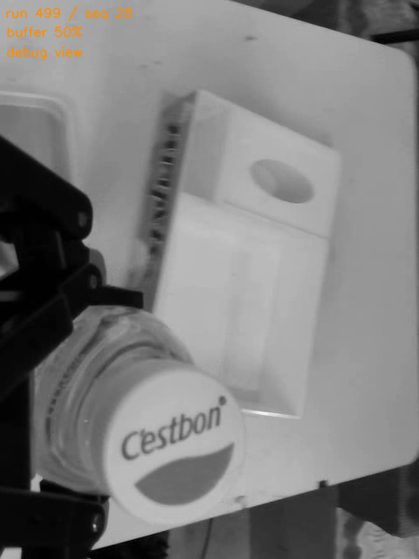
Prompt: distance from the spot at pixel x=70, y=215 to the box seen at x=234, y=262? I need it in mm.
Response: Around 500 millimetres, point to point.

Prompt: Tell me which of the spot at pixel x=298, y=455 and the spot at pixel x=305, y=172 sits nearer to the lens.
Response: The spot at pixel x=305, y=172 is nearer the lens.

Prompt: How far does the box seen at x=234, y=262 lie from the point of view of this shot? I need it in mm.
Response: 622 millimetres, roughly.

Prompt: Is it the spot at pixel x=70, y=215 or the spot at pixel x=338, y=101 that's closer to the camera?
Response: The closer one is the spot at pixel x=70, y=215.

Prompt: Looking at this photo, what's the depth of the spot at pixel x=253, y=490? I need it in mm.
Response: It's 635 millimetres away.

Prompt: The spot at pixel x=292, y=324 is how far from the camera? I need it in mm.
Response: It's about 608 millimetres away.

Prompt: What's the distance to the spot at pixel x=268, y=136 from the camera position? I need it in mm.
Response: The spot at pixel x=268, y=136 sits about 554 millimetres away.

